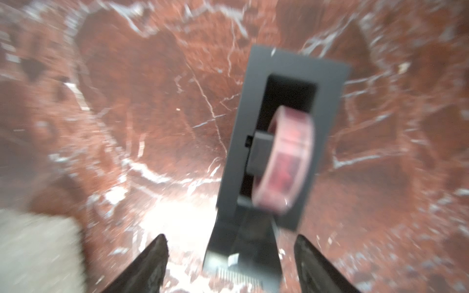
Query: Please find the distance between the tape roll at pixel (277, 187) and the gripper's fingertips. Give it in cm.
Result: 4.9 cm
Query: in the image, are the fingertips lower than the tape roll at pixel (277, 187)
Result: yes
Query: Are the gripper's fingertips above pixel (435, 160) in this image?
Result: no
